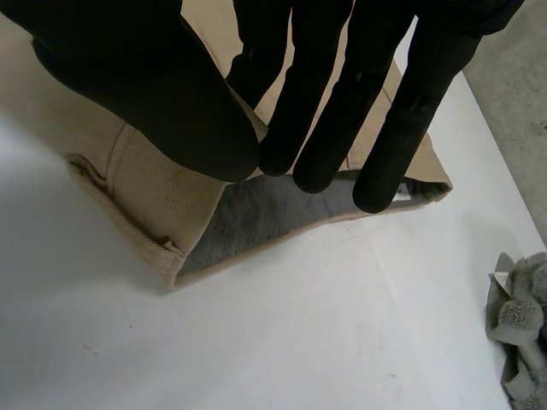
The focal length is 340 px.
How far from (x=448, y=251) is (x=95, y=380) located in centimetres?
33.2

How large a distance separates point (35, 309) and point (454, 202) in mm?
413

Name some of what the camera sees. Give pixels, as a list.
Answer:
- tan hem (146, 183)

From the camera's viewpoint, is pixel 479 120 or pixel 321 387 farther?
pixel 479 120

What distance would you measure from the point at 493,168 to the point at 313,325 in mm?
527

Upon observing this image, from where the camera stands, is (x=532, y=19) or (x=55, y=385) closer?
(x=55, y=385)

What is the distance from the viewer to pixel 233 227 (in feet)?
0.63

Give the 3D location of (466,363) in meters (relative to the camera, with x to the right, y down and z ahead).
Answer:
(0.173, 0.143, 0.295)

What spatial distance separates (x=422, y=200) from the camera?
0.34 m

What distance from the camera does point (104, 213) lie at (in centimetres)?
15.2

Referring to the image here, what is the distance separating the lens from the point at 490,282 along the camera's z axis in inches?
15.20

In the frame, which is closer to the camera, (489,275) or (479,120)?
(489,275)

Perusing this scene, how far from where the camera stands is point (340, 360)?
20.7 centimetres

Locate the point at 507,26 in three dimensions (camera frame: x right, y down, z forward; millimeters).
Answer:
(434, -322, 612)

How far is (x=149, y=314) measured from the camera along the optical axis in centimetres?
14.9

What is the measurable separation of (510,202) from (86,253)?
0.65 m

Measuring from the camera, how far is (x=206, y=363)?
0.16 meters

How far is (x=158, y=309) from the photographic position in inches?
5.98
